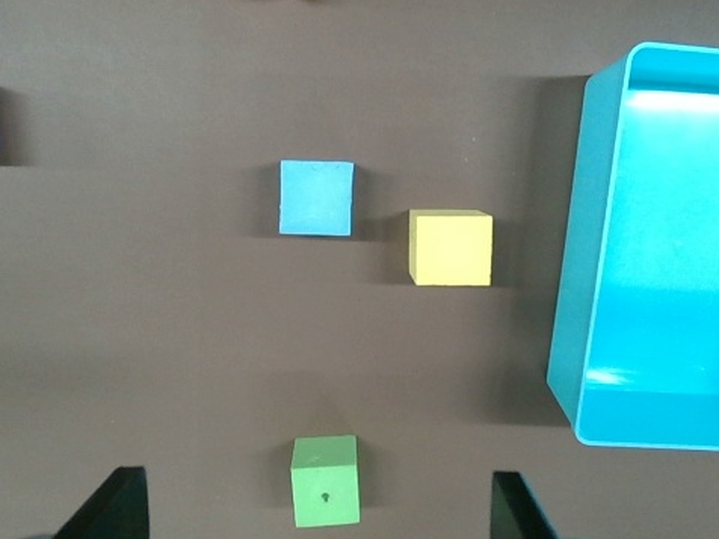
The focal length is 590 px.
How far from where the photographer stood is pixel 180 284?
0.552m

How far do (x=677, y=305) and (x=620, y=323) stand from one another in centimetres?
5.8

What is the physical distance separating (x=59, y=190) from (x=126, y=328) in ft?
0.460

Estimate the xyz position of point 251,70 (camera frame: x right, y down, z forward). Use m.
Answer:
(-0.096, -0.177, 0.518)

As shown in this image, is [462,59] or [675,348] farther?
[675,348]

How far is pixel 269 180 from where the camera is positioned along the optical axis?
0.537 metres

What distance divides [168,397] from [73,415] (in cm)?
9.7

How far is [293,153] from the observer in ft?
1.748

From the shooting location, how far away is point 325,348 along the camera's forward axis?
1.865ft

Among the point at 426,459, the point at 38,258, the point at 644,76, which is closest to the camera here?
the point at 644,76

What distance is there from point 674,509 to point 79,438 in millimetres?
620

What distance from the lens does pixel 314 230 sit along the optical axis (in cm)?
48.8

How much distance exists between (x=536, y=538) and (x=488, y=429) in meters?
0.495

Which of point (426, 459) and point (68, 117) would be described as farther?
point (426, 459)

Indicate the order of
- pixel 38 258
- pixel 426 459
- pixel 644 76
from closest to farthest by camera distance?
pixel 644 76 < pixel 38 258 < pixel 426 459

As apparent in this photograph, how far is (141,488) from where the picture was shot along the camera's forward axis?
14.7cm

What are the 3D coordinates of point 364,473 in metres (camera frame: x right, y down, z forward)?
(0.005, 0.208, 0.595)

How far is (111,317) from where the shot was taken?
55.7cm

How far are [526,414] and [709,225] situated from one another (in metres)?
0.253

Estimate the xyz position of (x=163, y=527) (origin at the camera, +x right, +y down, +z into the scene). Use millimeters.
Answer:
(-202, 267, 600)

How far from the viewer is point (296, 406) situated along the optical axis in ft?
1.900

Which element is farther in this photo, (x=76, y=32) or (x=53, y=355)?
(x=53, y=355)

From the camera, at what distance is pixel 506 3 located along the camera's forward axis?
1.683 feet
